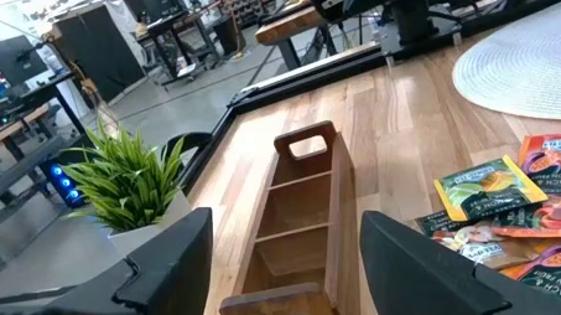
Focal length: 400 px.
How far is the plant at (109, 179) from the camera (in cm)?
38.6
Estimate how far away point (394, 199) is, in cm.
37.4
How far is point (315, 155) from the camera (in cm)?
44.4
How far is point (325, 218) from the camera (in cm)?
38.0
